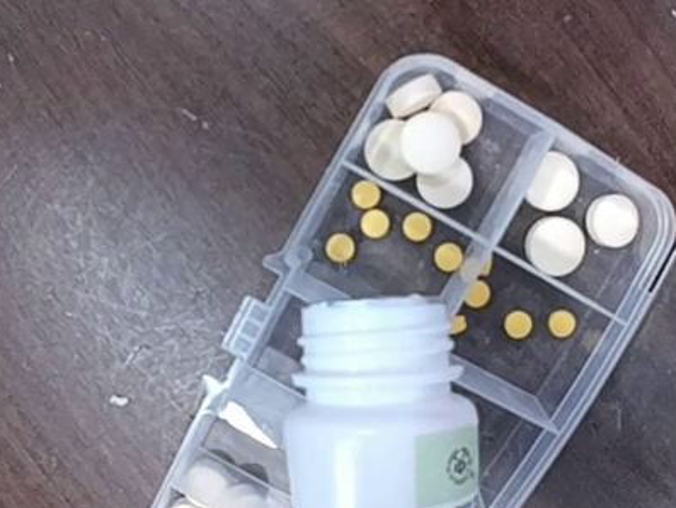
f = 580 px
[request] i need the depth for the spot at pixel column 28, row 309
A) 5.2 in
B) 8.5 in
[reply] A
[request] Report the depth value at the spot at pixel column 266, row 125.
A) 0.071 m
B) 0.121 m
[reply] B
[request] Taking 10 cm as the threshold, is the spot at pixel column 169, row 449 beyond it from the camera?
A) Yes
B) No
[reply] A
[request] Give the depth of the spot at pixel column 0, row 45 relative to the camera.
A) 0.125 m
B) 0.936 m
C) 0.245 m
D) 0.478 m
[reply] A
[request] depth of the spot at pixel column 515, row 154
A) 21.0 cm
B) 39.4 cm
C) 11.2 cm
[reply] C
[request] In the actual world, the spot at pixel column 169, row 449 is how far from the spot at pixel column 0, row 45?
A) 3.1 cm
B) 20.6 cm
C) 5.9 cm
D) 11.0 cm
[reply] D
